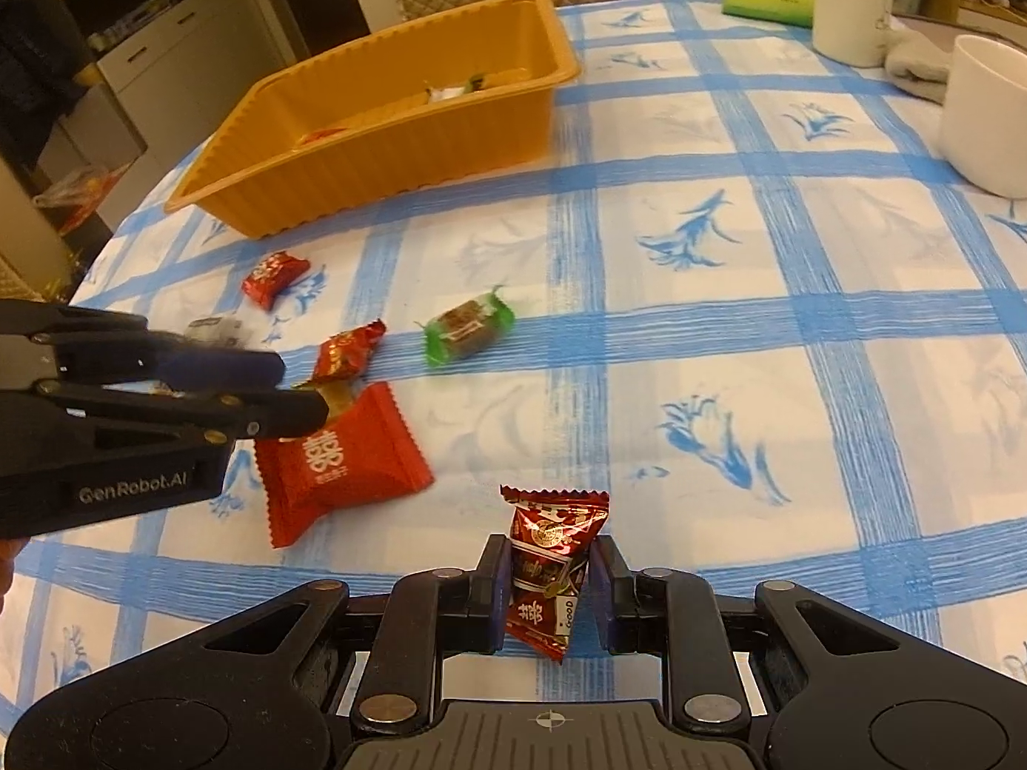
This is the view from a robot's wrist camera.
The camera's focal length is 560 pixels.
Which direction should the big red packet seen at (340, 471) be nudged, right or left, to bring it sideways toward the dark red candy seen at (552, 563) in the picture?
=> Right.
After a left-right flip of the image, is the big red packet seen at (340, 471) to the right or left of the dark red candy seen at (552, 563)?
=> Right.
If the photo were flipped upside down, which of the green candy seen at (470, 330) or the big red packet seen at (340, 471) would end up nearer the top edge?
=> The big red packet.
